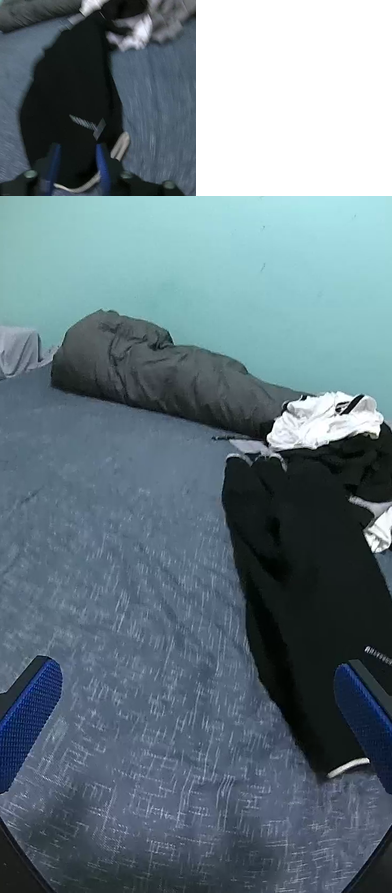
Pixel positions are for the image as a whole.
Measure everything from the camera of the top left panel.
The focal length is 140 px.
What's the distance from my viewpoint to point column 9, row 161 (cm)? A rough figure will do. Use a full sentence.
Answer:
Along the camera's viewing axis, point column 9, row 161 is 25 cm out.
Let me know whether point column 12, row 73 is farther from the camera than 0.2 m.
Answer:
Yes.
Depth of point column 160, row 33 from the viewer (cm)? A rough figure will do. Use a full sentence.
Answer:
Measured from the camera, point column 160, row 33 is 45 cm away.
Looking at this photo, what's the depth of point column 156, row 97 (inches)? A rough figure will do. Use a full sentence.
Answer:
Point column 156, row 97 has a depth from the camera of 12 in.
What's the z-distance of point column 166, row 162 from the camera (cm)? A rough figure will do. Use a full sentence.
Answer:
From the viewpoint of this photo, point column 166, row 162 is 22 cm away.
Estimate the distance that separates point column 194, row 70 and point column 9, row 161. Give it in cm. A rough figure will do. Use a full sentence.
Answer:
In the real scene, point column 194, row 70 and point column 9, row 161 are separated by 53 cm, point to point.
